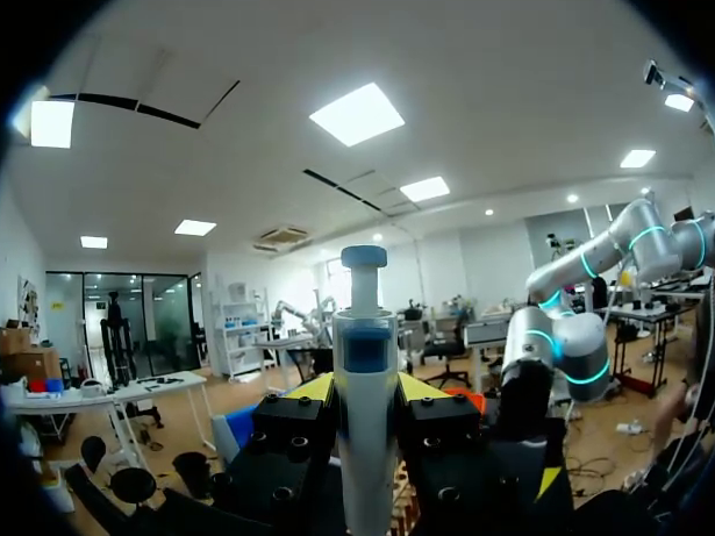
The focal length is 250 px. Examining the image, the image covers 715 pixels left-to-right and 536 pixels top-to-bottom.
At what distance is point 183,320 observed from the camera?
471.8 centimetres

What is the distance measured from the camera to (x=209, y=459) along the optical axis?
51.00 inches

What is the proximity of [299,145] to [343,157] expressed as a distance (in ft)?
1.655

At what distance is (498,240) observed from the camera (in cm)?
480.2

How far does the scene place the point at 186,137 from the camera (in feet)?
4.851

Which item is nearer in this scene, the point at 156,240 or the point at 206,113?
the point at 206,113

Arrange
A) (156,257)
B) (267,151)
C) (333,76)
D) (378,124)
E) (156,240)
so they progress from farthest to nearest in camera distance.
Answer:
(156,257), (156,240), (267,151), (378,124), (333,76)

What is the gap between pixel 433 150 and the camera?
235.5 centimetres

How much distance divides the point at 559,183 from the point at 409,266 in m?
3.786

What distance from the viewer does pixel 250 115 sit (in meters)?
1.509

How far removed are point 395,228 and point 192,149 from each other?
3.764 meters

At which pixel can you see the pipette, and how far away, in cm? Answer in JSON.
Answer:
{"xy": [364, 399], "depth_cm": 8.7}

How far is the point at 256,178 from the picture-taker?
244.4 cm

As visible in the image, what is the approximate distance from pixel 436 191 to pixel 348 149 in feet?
5.455

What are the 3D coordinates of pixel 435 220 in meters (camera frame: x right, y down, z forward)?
(1.466, -0.915, 4.467)

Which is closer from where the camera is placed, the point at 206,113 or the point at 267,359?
the point at 206,113

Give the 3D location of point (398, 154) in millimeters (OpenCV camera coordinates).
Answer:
(422, -1214, 2402)

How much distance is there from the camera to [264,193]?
110.44 inches
